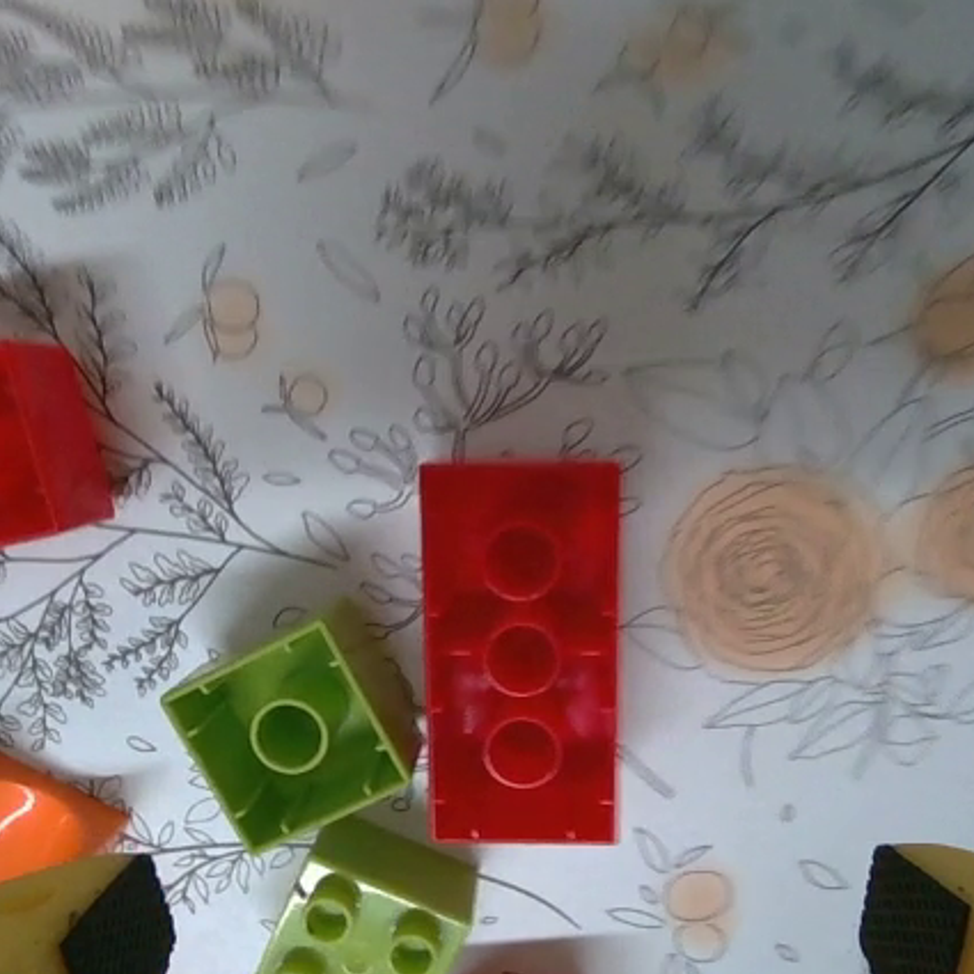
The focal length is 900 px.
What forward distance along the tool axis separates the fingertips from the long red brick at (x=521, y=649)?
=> 2.3 inches from the fingertips.
